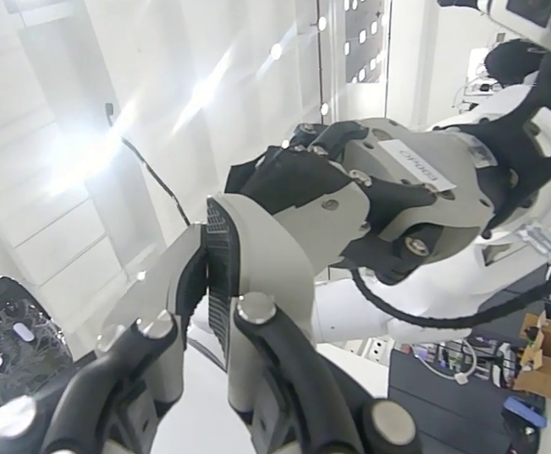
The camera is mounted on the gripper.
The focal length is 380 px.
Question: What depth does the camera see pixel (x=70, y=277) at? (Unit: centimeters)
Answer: 461.3 cm

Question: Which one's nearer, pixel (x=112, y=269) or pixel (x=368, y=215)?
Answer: pixel (x=368, y=215)

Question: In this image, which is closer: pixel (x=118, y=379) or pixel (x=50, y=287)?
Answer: pixel (x=118, y=379)

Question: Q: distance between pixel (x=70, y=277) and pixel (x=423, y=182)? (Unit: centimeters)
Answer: 529.2 cm

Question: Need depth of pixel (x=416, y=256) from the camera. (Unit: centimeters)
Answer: 16.0 cm

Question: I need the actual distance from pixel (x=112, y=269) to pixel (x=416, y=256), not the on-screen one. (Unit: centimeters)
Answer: 547.4 cm

